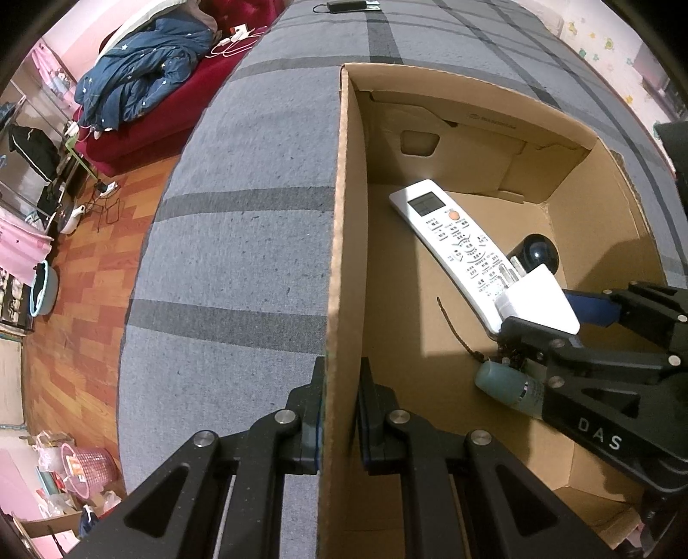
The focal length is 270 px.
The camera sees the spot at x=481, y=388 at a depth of 151 millimeters.
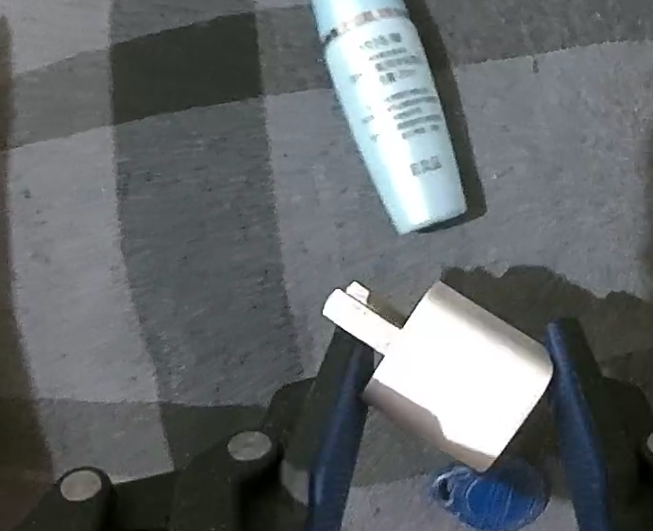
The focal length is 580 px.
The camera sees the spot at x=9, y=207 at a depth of 189 millimeters.
